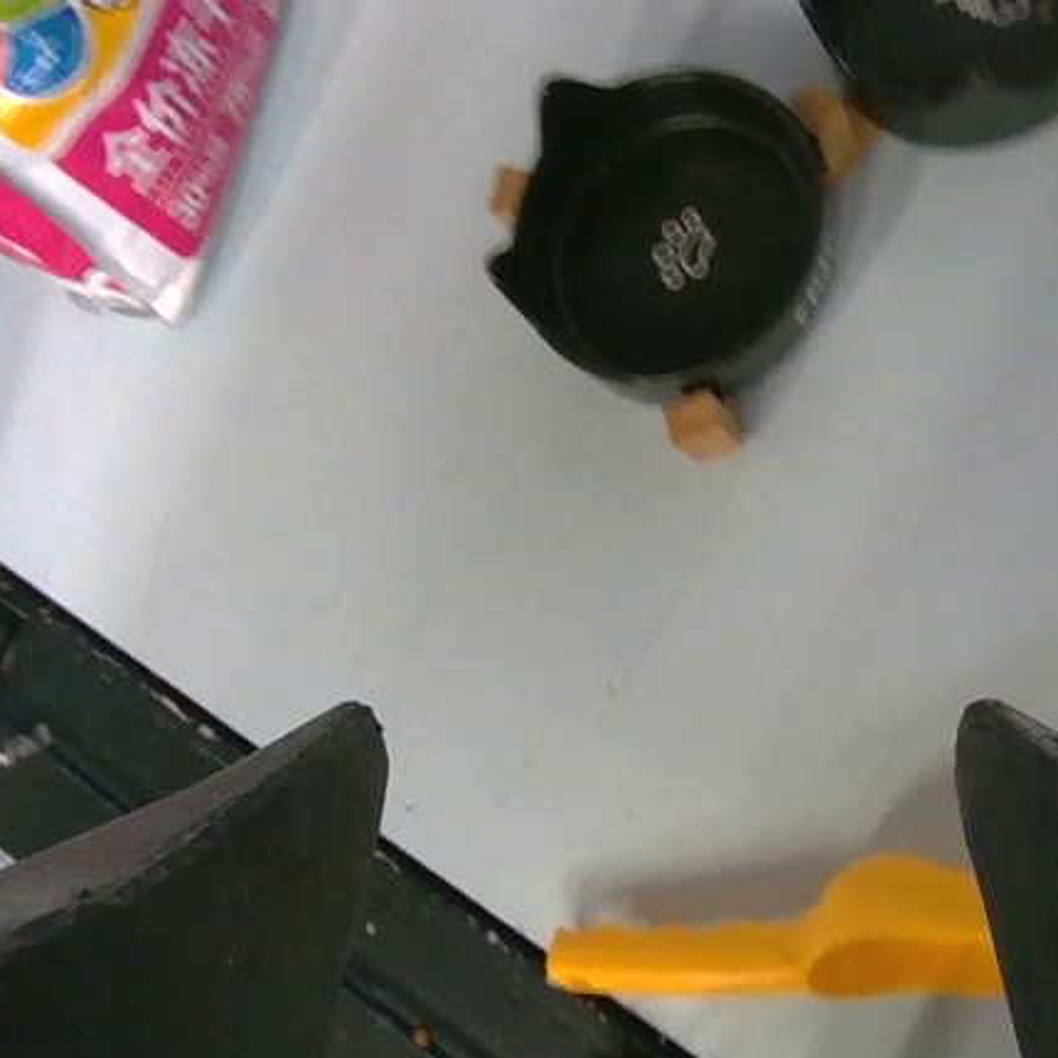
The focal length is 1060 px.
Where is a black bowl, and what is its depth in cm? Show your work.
Location: (665, 264)
Edges: (622, 386), (721, 74)
Span in pixels = sqrt((721 - 622)**2 + (386 - 74)**2) = 327 px
Actual span ~ 12.8 cm
Distance from the camera = focal length * actual span / span in pixels = 1060 * 12.8 / 327 = 41.5 cm
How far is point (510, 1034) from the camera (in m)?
0.458
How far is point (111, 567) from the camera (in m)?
0.548
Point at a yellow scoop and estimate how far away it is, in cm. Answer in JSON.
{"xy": [889, 936], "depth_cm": 36.5}
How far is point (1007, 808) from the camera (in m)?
0.126
